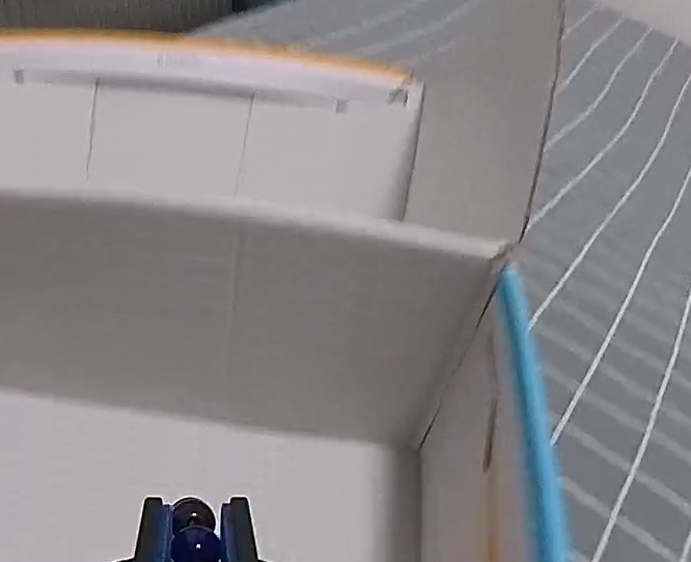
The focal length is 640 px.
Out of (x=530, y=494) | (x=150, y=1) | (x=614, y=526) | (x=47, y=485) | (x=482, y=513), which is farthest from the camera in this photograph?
(x=150, y=1)

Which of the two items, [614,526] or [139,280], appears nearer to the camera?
[139,280]

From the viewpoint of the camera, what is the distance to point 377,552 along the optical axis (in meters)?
0.252

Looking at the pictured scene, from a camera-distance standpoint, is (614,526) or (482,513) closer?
(482,513)

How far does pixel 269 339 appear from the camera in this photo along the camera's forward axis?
0.248 meters

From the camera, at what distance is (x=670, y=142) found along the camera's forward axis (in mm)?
741

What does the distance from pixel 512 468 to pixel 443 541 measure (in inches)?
2.62

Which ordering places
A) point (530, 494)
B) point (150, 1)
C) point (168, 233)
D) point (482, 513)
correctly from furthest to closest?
point (150, 1)
point (168, 233)
point (482, 513)
point (530, 494)

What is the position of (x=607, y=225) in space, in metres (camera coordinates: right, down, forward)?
(0.240, -0.055, 0.547)

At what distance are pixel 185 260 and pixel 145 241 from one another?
0.016m

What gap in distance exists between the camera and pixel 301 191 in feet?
1.434

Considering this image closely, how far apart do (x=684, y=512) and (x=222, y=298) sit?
0.908 ft

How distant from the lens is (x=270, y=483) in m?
0.267

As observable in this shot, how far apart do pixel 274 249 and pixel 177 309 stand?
4.9 centimetres

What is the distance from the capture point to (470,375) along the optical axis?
0.232 metres

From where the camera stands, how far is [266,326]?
0.798 feet

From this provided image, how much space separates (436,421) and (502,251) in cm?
8.8

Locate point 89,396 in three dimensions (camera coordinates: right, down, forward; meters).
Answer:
(-0.117, 0.053, 0.274)

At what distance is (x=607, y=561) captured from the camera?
272mm

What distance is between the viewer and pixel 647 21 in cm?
98.8

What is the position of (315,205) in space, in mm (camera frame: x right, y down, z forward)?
(-19, -52, 439)

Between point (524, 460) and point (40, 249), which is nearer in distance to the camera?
point (524, 460)

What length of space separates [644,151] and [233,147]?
522 mm
